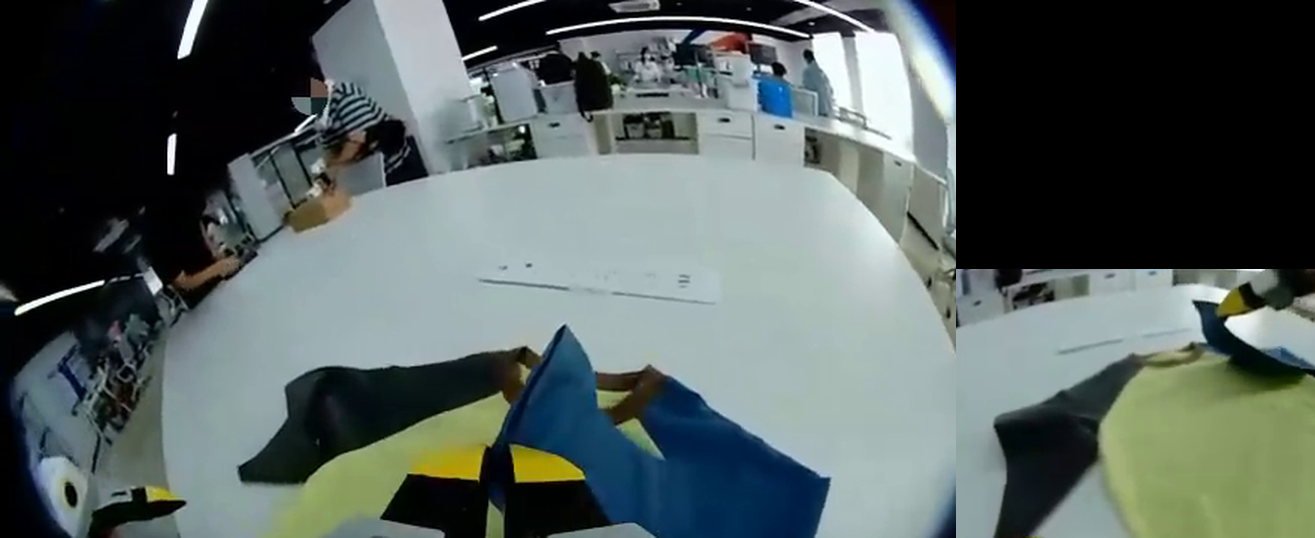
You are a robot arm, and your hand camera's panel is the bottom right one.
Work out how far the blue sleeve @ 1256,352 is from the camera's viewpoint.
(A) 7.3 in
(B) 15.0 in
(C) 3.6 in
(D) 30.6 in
B
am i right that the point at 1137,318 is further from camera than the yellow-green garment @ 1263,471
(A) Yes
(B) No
A
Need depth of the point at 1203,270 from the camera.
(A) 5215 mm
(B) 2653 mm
B
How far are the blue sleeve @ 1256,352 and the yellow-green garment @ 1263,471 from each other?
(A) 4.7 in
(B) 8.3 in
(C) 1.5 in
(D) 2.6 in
B
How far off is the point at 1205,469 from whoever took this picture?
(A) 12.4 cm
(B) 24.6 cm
B
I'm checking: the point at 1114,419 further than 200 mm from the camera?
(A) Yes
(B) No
A
